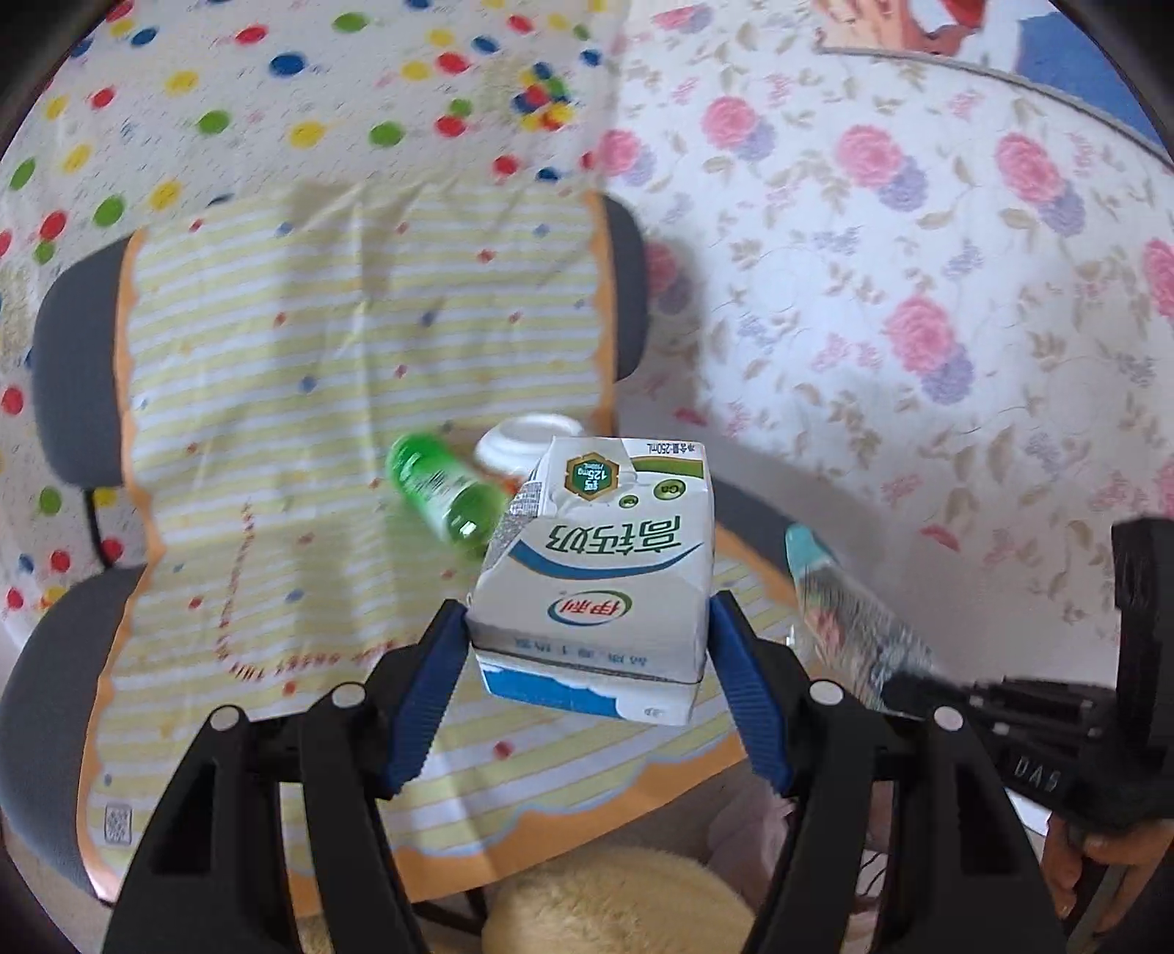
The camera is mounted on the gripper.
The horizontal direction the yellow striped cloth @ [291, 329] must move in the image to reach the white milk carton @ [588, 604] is right.
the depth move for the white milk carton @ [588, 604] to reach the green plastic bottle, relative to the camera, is farther
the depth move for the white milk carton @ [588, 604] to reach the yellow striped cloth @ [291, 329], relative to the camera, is farther
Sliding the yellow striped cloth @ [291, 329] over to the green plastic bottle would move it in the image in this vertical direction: down.
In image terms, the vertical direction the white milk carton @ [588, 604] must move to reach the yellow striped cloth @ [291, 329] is up.
